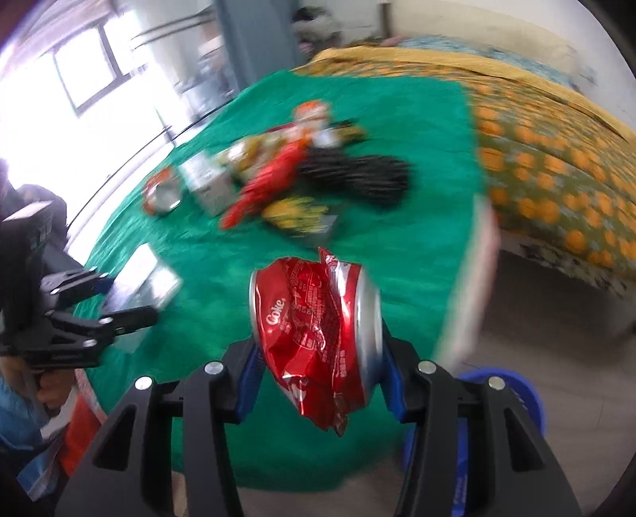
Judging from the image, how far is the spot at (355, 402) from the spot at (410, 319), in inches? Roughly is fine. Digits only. 3
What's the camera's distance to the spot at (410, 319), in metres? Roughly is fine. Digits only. 0.15
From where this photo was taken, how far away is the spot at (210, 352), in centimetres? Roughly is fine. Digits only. 17
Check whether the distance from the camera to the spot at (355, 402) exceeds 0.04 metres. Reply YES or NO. YES
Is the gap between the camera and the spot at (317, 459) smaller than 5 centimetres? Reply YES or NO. NO
